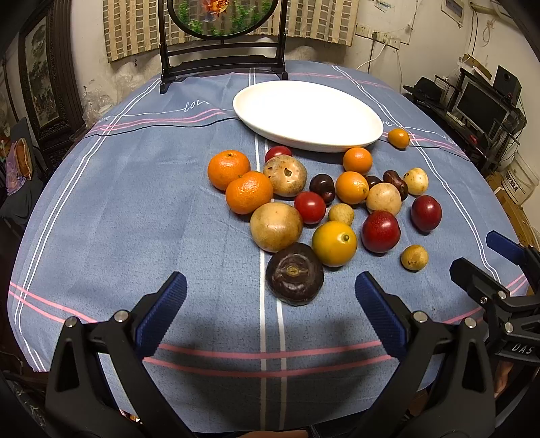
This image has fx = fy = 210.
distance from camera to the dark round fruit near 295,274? I'd say 147 mm.
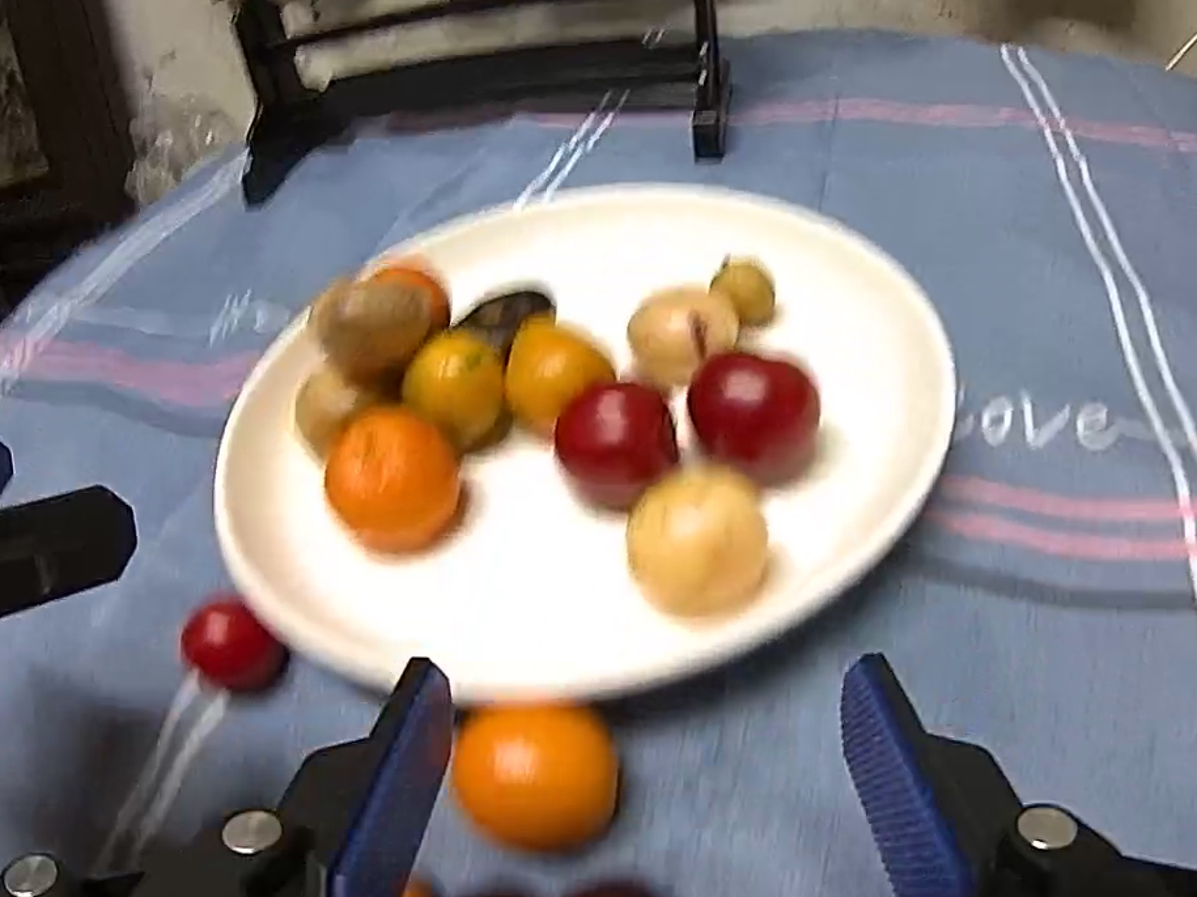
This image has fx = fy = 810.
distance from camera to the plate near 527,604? I'd say 232 mm.
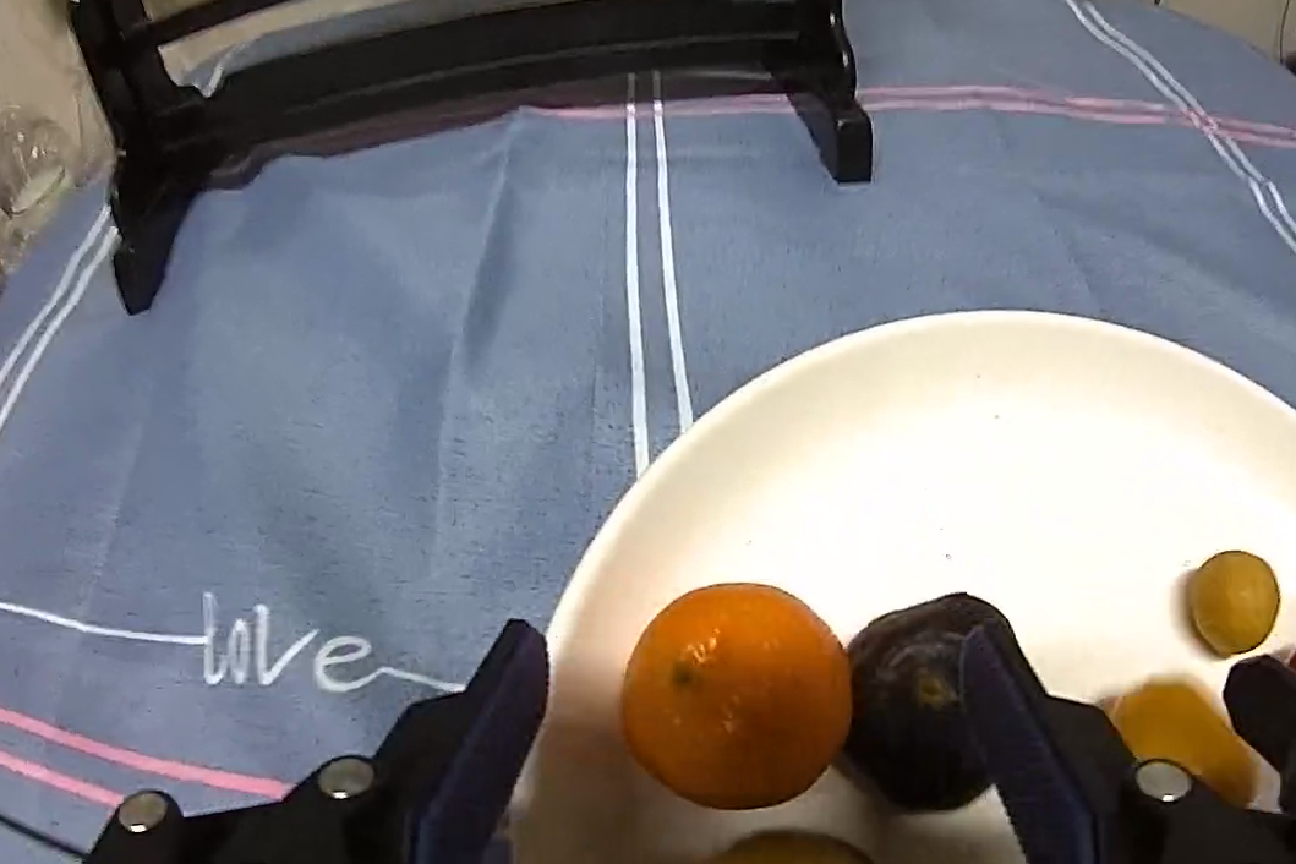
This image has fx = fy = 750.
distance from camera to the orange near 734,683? I'd say 126 mm.
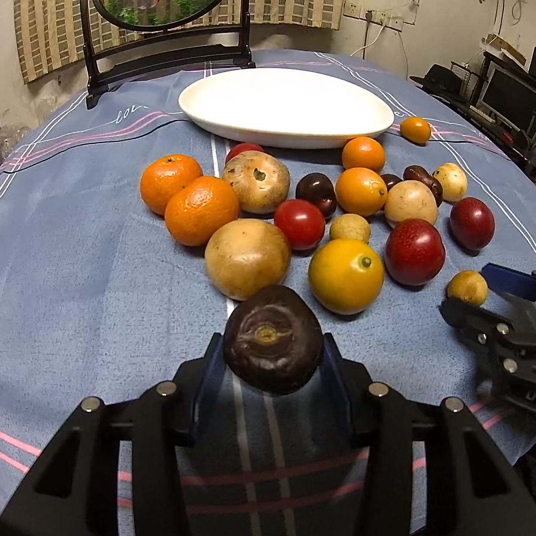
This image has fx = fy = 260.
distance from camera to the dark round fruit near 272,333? I'd say 108 mm.
